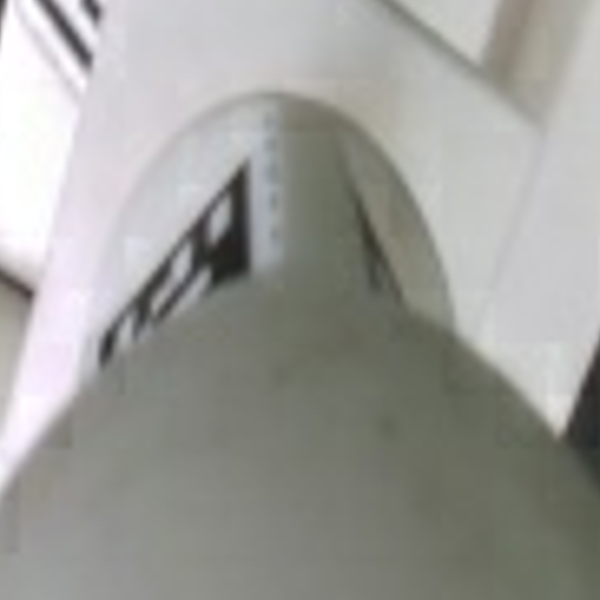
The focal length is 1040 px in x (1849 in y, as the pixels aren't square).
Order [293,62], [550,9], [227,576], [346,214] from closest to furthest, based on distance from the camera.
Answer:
1. [227,576]
2. [346,214]
3. [293,62]
4. [550,9]

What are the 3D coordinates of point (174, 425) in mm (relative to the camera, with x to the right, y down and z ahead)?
(-8, 4, 66)

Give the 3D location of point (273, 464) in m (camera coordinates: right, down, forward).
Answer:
(-0.002, 0.006, 0.063)

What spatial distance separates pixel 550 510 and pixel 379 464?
1.2 centimetres

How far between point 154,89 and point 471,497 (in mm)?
79

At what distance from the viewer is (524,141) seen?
140mm

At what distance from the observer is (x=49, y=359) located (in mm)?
144

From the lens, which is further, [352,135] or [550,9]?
[550,9]

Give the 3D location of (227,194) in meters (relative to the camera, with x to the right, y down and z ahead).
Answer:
(-0.008, -0.006, 0.110)

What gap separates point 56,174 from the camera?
0.191 metres

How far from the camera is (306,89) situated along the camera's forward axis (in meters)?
0.136

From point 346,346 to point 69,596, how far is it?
0.064ft

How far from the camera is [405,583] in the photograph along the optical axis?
0.061 metres

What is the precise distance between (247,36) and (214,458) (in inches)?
2.91

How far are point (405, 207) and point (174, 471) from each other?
0.192 ft

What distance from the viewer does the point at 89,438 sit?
69 millimetres

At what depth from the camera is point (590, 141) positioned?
6.94 inches

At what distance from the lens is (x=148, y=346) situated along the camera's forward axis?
0.072 metres

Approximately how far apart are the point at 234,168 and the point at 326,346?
0.151 feet

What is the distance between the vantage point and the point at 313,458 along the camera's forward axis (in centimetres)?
6.4

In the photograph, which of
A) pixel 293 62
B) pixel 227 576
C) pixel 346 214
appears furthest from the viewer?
pixel 293 62

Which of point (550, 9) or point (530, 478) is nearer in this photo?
point (530, 478)
